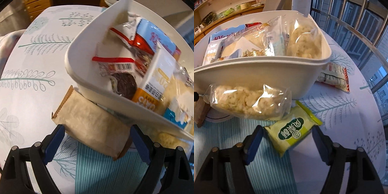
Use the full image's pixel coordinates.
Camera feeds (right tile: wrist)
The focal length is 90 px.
Input: How far back is the yellow-green packet at pixel (x=294, y=133) relative to point (x=235, y=114), as seen by the camera?
[A] 1.0 cm [B] 2.1 cm [C] 0.5 cm [D] 0.2 cm
Output: [B]
Input: How far back is point (x=309, y=99) relative to point (x=313, y=54), as seen by the camera?
[A] 10.8 cm [B] 6.0 cm
Output: [B]
Input: How far back is point (x=310, y=116) relative to point (x=237, y=151), as seen by the camera?
[A] 9.9 cm [B] 6.2 cm
Output: [B]
Input: Could you work out the distance between point (x=245, y=108) and the yellow-green packet at pixel (x=294, y=133)?
[A] 4.1 cm [B] 6.5 cm
Output: [B]
Input: Could you estimate how far point (x=267, y=164) is from the camera?
[A] 9.8 cm [B] 19.5 cm [C] 13.8 cm [D] 7.0 cm
Output: [A]
Input: Has point (x=245, y=108) got more than 6 cm of space between it and the camera?
[A] No [B] Yes
Output: [B]
Input: Give an estimate of the distance between point (x=310, y=116) and point (x=235, y=114).
[A] 17.5 cm [B] 32.4 cm [C] 60.0 cm [D] 9.4 cm
Output: [D]
